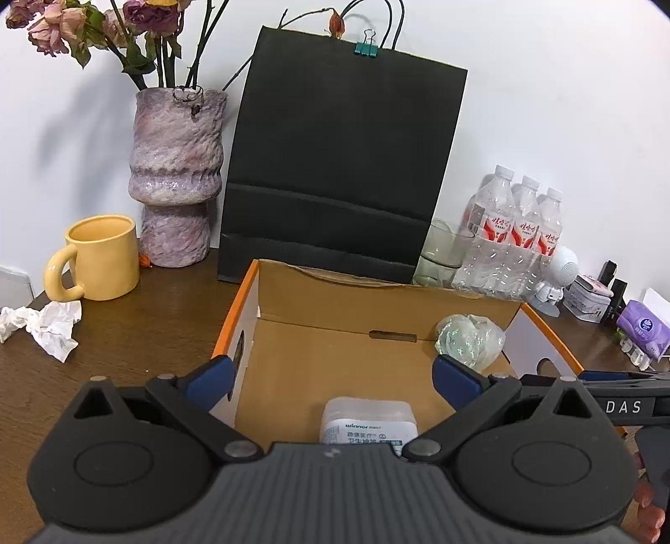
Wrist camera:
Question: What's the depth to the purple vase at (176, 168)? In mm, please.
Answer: Its depth is about 320 mm.

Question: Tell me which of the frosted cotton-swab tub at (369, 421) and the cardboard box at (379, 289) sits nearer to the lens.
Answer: The frosted cotton-swab tub, by the look of it.

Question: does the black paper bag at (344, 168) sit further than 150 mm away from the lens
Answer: Yes

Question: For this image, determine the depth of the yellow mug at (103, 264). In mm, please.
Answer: It's 279 mm away.

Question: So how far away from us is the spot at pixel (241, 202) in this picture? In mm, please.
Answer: 356 mm, roughly.

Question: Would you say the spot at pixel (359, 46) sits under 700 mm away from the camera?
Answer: Yes

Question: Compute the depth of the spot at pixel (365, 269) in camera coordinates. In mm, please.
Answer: Roughly 402 mm from the viewpoint.

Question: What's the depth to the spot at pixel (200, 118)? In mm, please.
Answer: Depth: 312 mm.

